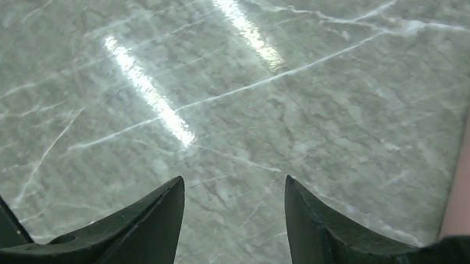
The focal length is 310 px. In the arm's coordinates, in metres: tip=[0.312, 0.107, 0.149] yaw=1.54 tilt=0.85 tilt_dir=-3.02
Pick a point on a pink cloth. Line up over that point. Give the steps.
Pink cloth: at (465, 210)
Where the gripper would land: (264, 161)
Error right in the image ≈ 0.173 m
Error up in the image ≈ -0.041 m
Image right, in the arm's axes = (cos(yaw), sin(yaw)) = (cos(1.54), sin(1.54)) = (0.031, 1.000)
Image up, in the arm's axes = (-sin(yaw), cos(yaw)) = (-1.000, 0.031)
Move = error right × image right + error up × image up = 0.173 × (0.031, 1.000) + (-0.041) × (-1.000, 0.031) = (0.046, 0.172) m
New position = tip + move = (0.312, 0.107) + (0.046, 0.172) = (0.358, 0.279) m
Length of the move = √(0.046² + 0.172²) = 0.178 m
Lined up already (within 0.02 m)? 0.178 ≥ 0.02, so no
